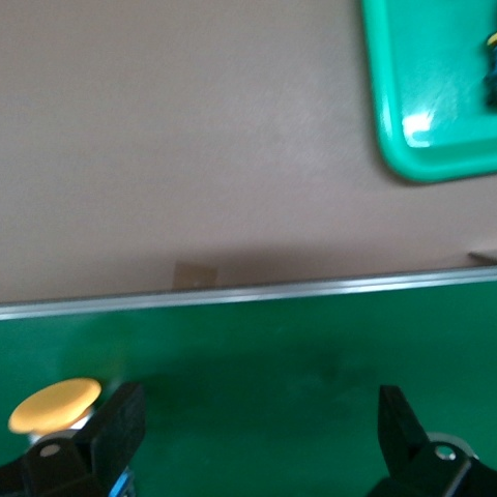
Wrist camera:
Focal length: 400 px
<question>What vertical direction in the picture is the green tray at column 439, row 132 from the yellow-capped button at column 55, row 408, up or down?</question>
<answer>Up.</answer>
<question>right or left: the yellow-capped button position relative to gripper in the photo?</question>
<answer>Left.</answer>
<question>To get to the yellow-capped button, must the green tray at column 439, row 132 move right or left in the picture?</question>
<answer>Left.</answer>
<question>Would advancing the gripper 6 cm along its pointing direction carry the fingertips beyond the point level with the yellow-capped button? (Y/N)</question>
<answer>Y.</answer>
